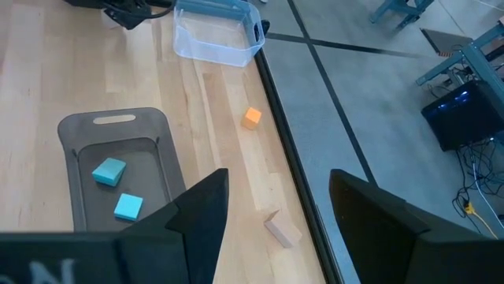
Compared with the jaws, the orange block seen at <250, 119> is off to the left.
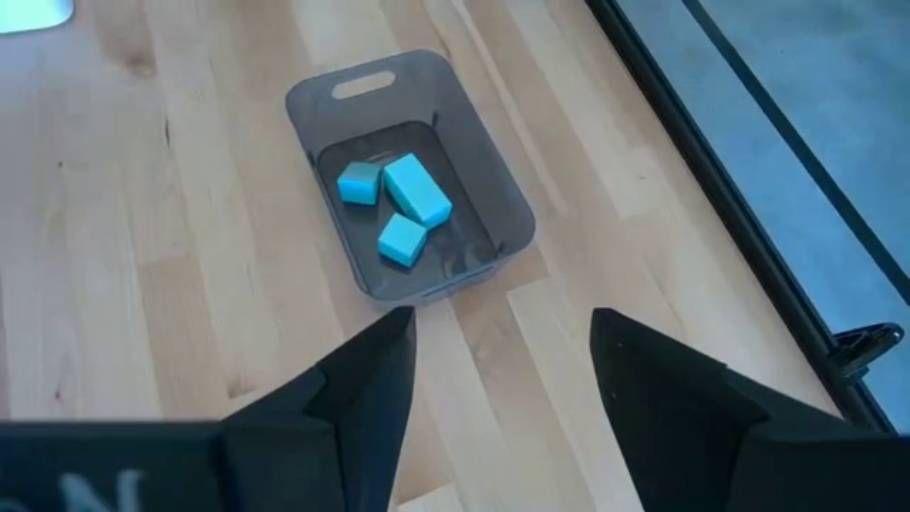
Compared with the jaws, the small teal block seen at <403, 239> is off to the left.
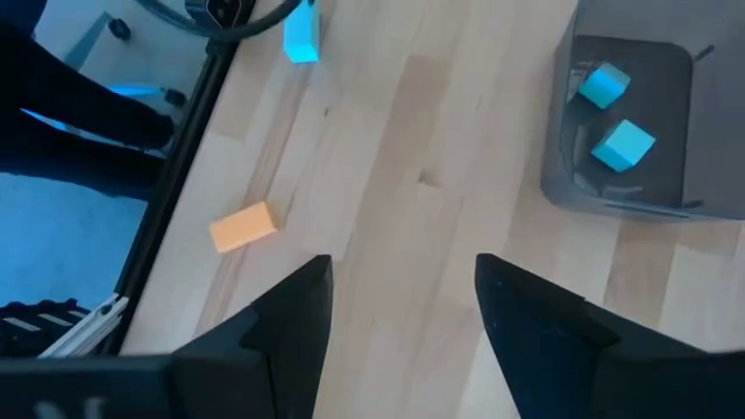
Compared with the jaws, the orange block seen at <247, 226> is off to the left.
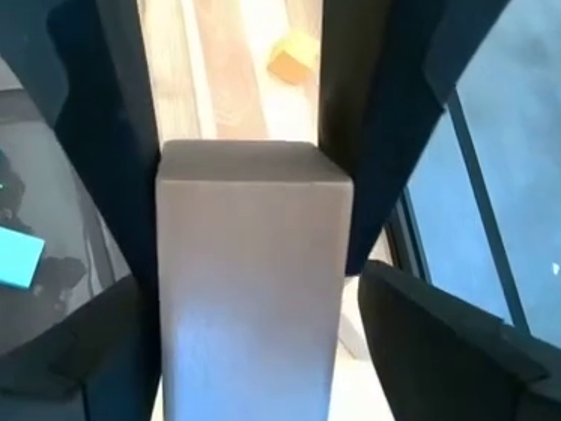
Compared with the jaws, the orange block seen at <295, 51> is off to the right.
